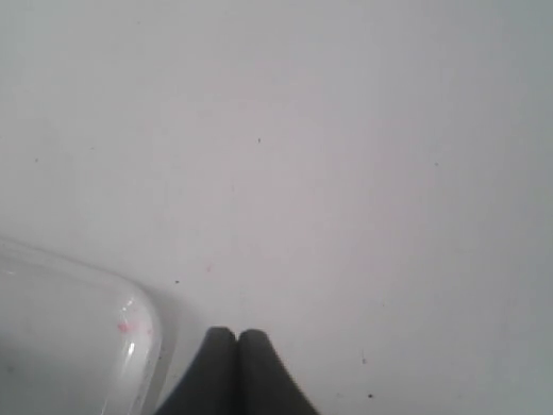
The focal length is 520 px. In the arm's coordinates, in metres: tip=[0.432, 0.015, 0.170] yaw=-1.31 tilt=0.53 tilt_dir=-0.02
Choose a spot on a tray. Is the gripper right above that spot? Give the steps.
Tray: pixel (128, 318)
Going straight down, the gripper lands at: (179, 336)
Offset right in the image: about -0.027 m
Offset up in the image: about 0.009 m
Image right, in the arm's axes = (cos(yaw), sin(yaw)) = (cos(-1.31), sin(-1.31)) = (0.258, -0.966)
Image up, in the arm's axes = (-sin(yaw), cos(yaw)) = (0.966, 0.258)
Move = offset right * image right + offset up * image up = -0.027 * (0.258, -0.966) + 0.009 * (0.966, 0.258) = (0.002, 0.028) m
New position = tip + move = (0.432, 0.015) + (0.002, 0.028) = (0.434, 0.043) m
Distance to move = sqrt(0.002^2 + 0.028^2) = 0.028 m
Lined up (within 0.02 m)? 0.028 >= 0.02, so no
